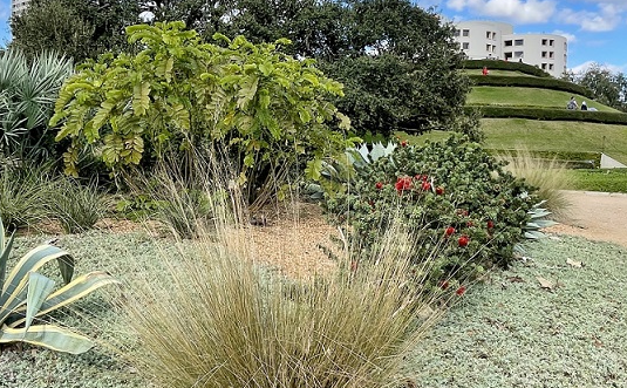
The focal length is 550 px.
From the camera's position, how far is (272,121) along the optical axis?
4.93m

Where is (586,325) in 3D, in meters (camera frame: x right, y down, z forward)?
(1.81, 0.87, 3.86)

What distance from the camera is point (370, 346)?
219cm

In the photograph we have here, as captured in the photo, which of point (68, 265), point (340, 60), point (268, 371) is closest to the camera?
point (268, 371)

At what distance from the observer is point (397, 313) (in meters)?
2.37

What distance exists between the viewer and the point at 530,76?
149 feet

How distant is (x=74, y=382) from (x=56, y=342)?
197 mm

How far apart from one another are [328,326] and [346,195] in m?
2.61

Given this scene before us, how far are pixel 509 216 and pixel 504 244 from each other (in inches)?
13.0

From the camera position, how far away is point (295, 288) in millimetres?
2298

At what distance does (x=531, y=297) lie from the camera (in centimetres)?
424

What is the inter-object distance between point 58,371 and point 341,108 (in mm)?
10677

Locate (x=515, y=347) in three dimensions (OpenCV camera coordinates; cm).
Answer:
(114, 87, 327)

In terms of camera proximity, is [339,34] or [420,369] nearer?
[420,369]

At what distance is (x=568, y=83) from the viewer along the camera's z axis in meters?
46.1

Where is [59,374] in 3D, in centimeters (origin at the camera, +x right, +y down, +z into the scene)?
(-109, 78, 229)

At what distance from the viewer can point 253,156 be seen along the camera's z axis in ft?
18.0

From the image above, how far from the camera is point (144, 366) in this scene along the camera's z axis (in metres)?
2.17

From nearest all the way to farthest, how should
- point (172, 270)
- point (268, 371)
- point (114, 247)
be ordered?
point (268, 371)
point (172, 270)
point (114, 247)

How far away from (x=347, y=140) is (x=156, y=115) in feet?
6.54

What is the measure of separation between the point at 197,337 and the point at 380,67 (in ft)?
37.3

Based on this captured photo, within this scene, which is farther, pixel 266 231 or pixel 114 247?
pixel 266 231

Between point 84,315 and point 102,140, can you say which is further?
point 102,140
